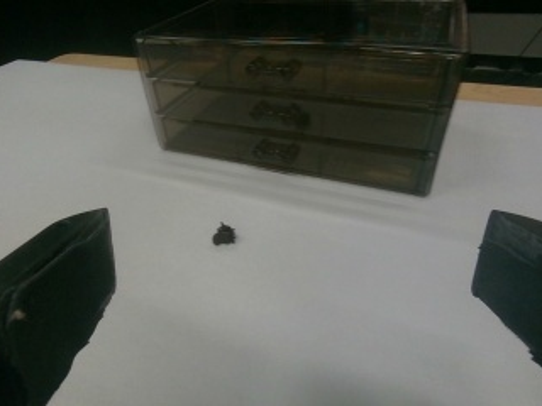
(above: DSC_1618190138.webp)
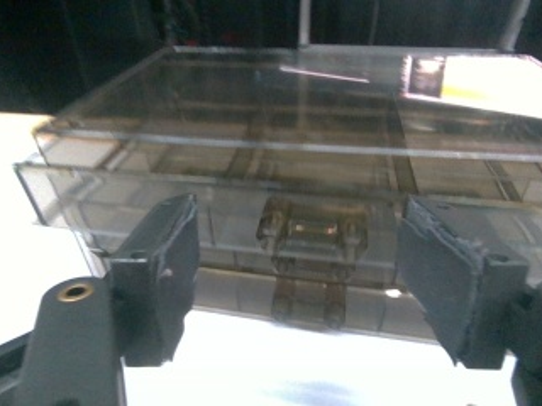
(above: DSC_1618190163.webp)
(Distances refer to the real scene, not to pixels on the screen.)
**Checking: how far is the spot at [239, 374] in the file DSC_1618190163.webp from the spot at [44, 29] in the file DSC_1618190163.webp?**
140.4 cm

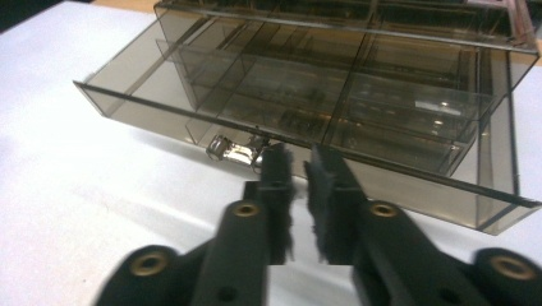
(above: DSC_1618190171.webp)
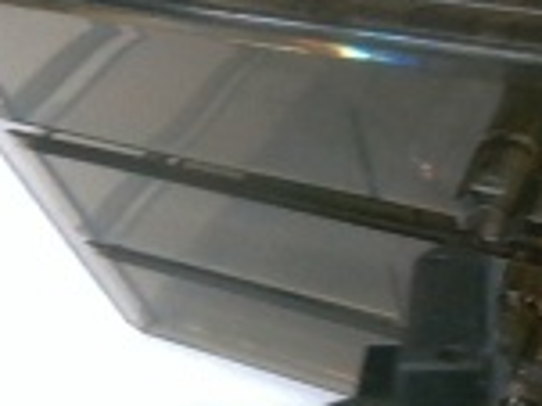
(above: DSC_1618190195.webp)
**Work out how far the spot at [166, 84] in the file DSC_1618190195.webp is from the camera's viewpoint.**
12.7 cm

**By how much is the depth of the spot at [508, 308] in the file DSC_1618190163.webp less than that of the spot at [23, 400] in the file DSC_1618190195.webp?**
13.8 cm

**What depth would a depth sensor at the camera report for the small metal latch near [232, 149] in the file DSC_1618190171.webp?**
13.7 cm

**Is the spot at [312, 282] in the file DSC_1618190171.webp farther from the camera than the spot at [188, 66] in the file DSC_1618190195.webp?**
Yep

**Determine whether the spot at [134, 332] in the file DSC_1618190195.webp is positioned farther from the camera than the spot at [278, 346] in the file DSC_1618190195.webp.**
Yep

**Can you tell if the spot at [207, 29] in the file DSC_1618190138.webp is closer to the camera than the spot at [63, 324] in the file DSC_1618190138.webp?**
Nope

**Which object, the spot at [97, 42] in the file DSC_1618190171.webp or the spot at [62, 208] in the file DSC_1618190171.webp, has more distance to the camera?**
The spot at [97, 42] in the file DSC_1618190171.webp

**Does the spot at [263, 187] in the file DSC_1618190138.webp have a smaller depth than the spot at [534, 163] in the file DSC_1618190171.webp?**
Nope

